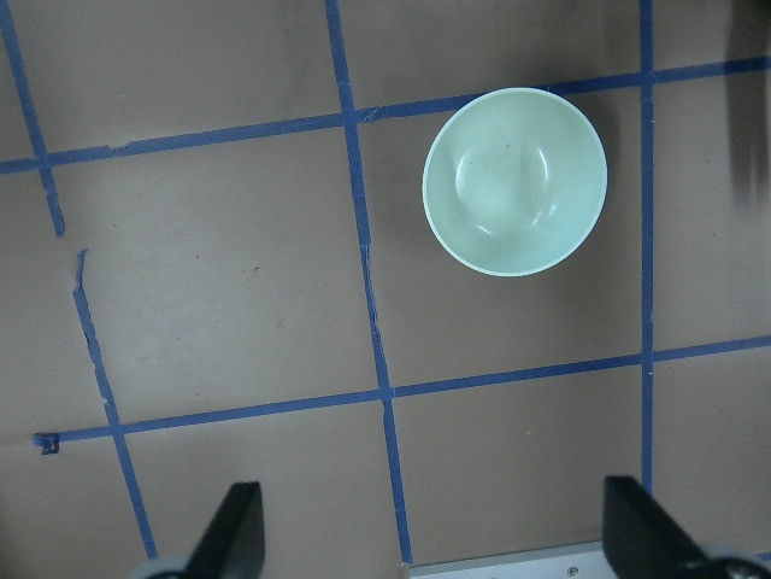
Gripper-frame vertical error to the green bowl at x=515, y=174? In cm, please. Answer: 11.8 cm up.
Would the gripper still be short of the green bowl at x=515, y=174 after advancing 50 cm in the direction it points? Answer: Nope.
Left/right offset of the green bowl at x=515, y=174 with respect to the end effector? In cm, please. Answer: 9.1 cm right.
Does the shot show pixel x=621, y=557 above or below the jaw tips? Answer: Below.
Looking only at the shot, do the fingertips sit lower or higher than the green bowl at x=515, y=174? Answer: Lower.
